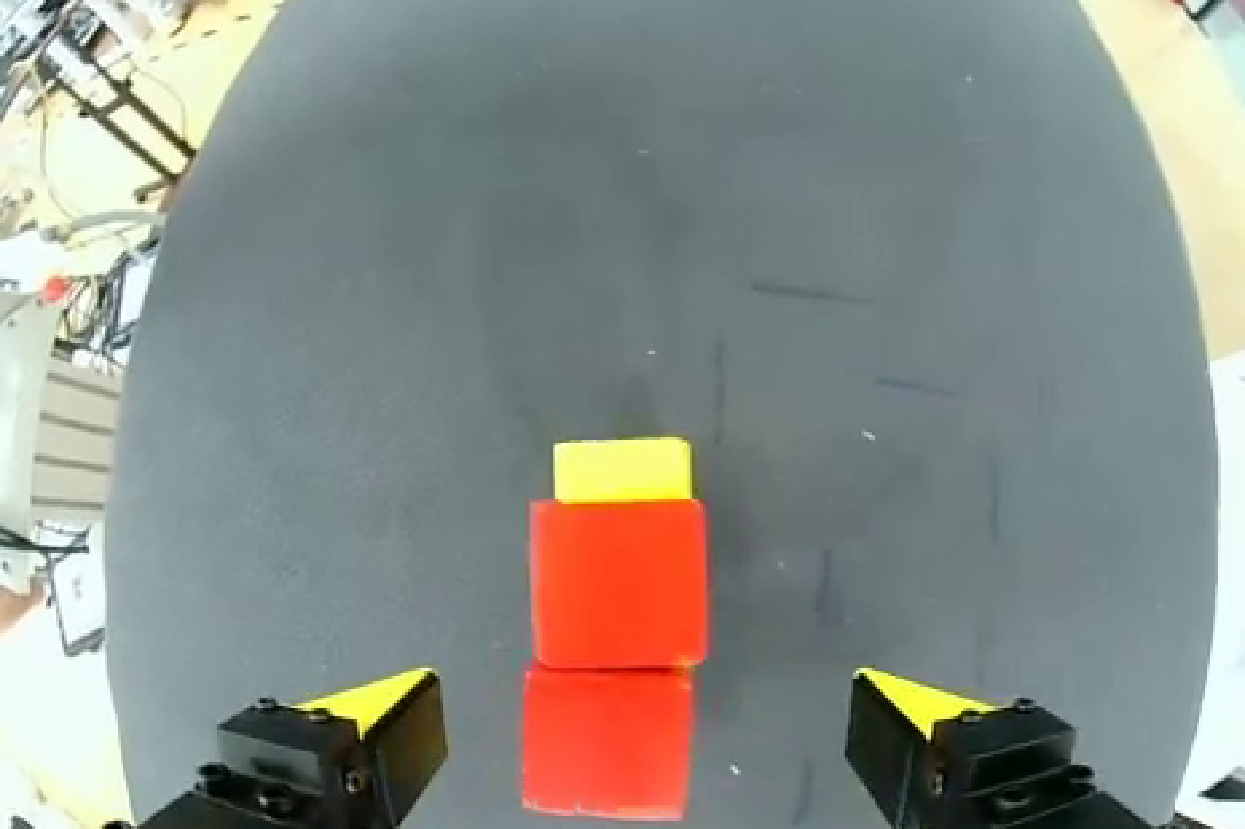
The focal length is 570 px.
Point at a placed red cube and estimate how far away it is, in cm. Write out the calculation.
Pixel: (615, 567)
Edges: (531, 586), (706, 583)
Size in pixels = √((706 - 531)² + (586 - 583)²) = 175 px
Physical size ≈ 3.1 cm
Depth = focal length × physical size / size in pixels = 570 × 3.1 / 175 = 10.1 cm
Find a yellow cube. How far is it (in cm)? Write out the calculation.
Pixel: (645, 470)
Edges: (553, 473), (690, 467)
Size in pixels = √((690 - 553)² + (473 - 467)²) = 137 px
Physical size ≈ 3.1 cm
Depth = focal length × physical size / size in pixels = 570 × 3.1 / 137 = 12.9 cm
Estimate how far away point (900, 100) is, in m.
0.241
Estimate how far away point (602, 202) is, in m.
0.228
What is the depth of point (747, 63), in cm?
23.9
